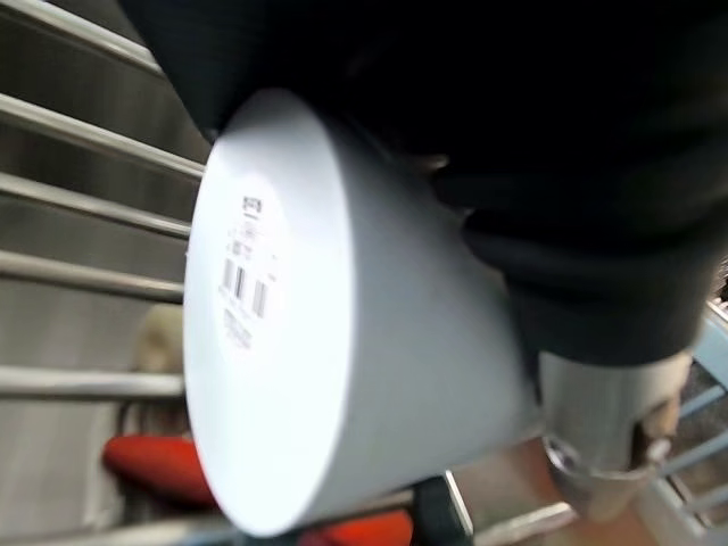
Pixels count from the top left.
Prompt: At what distance from the camera does the point at column 302, row 160 appear (metres)? A rough figure will do.
Response: ~0.07 m

Prompt: How far away does the point at column 214, row 106 sit from the point where this was shot (metres)? A rough figure will do.
Response: ~0.09 m

Prompt: From the point at column 567, row 323, how far is the point at column 284, row 255 (metres)? A rough figure will do.
Response: ~0.05 m

Prompt: What depth does the camera see the point at column 332, row 159 at (metres)? A rough figure will do.
Response: ~0.06 m

Prompt: i need the depth for the point at column 567, row 323
(Unit: metres) A rough figure will do.
Response: ~0.06 m

Prompt: What distance is the point at column 410, row 241 from the camera at (metres)? A rough figure will do.
Response: ~0.06 m

Prompt: The point at column 302, row 160 is how far from the point at column 410, row 241 (metres)? A rough figure will do.
Response: ~0.03 m

